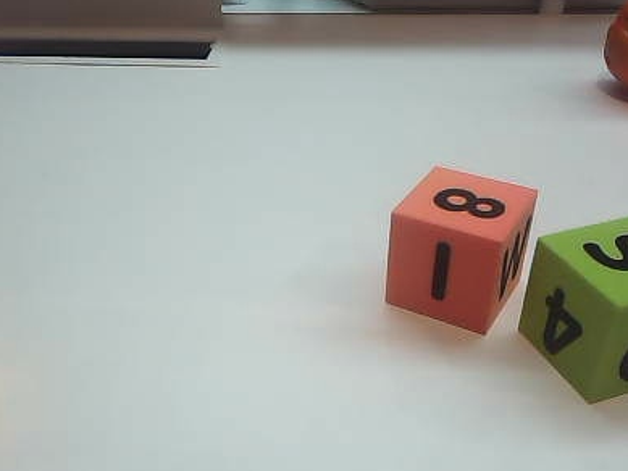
### Can the camera see the orange-pink block right now? (yes/no)
yes

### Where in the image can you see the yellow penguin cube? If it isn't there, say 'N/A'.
N/A

### Do you have the green block in sight? (yes/no)
yes

